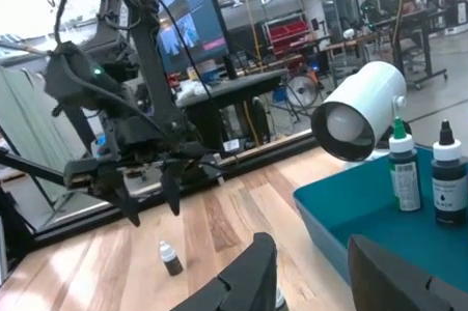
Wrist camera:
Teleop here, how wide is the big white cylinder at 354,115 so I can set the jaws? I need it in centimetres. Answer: roughly 9.6 centimetres
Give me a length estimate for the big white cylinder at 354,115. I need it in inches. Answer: roughly 6.9 inches
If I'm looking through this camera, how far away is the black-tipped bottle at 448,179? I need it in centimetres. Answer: roughly 36.2 centimetres
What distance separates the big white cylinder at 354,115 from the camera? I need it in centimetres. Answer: roughly 52.3 centimetres
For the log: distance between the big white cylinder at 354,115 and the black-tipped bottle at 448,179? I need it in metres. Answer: roughly 0.202 metres
